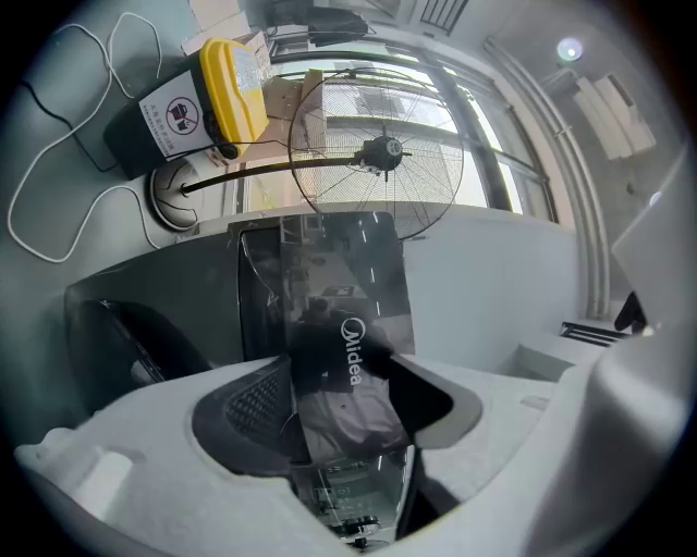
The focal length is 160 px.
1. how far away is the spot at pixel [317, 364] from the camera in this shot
9.3 centimetres.
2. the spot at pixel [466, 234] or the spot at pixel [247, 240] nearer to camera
The spot at pixel [247, 240].
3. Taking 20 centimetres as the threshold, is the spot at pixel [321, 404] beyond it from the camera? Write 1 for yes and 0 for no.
0
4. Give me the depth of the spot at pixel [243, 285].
10.3 centimetres.
